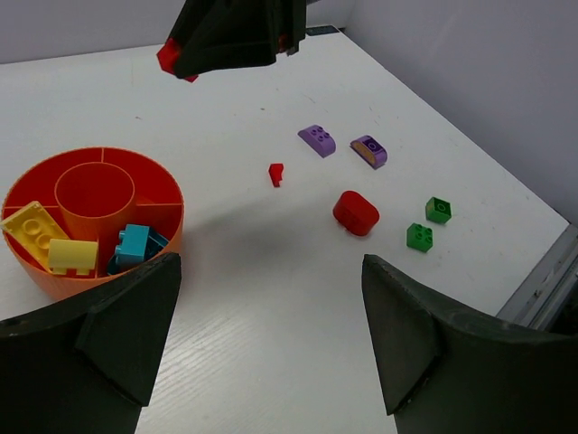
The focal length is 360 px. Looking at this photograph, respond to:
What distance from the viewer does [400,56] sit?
854 mm

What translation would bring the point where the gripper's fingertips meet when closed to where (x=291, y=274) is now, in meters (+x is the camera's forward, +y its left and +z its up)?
(0.293, -0.017, -0.050)

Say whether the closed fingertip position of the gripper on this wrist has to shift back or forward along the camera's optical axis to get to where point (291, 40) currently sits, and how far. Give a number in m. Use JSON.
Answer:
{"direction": "forward", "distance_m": 0.118}

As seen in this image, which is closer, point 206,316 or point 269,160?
point 206,316

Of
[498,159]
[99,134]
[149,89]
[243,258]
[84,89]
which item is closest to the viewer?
[243,258]

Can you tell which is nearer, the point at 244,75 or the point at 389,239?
the point at 389,239

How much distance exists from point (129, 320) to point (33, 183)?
0.297m

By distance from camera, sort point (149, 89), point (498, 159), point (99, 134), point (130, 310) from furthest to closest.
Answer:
point (498, 159), point (149, 89), point (99, 134), point (130, 310)

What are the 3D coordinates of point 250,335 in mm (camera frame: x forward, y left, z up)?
(385, 34, -125)

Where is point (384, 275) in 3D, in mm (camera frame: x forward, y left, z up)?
(115, -33, -18)

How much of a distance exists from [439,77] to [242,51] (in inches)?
26.80

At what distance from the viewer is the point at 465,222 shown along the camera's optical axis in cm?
58.8

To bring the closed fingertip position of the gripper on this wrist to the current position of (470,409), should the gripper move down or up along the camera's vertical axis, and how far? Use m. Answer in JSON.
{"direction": "down", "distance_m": 0.018}

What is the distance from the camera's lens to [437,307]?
8.6 centimetres

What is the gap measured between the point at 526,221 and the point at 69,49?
830 mm

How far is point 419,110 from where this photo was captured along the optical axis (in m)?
0.761

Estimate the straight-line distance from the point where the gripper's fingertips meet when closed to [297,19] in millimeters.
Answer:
193

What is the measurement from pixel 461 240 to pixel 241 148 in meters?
0.375

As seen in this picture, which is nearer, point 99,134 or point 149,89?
point 99,134

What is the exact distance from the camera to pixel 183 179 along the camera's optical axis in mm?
482

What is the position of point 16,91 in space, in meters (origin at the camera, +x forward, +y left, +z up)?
(0.490, 0.371, 0.180)

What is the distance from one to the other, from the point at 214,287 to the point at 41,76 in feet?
1.371

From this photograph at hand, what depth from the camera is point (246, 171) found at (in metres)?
0.522

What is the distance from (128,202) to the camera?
334 millimetres

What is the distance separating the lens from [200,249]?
0.429 m

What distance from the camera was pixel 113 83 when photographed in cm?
55.2

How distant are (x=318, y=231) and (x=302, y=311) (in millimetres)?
123
